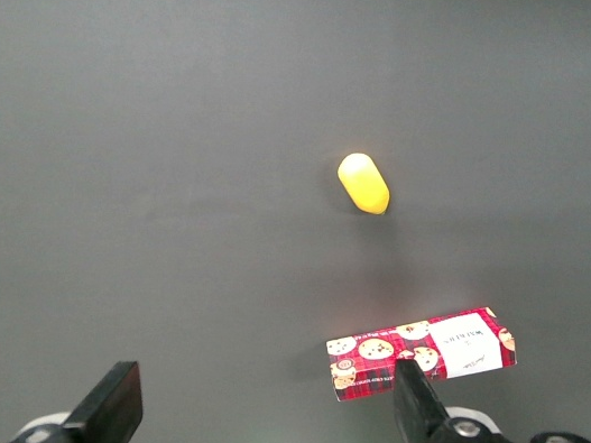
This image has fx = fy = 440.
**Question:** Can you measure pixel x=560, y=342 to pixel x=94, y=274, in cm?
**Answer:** about 67.6cm

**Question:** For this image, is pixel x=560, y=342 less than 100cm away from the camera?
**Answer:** yes

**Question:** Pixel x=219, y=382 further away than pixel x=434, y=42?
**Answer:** yes

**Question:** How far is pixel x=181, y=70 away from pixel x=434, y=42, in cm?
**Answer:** about 31.8cm

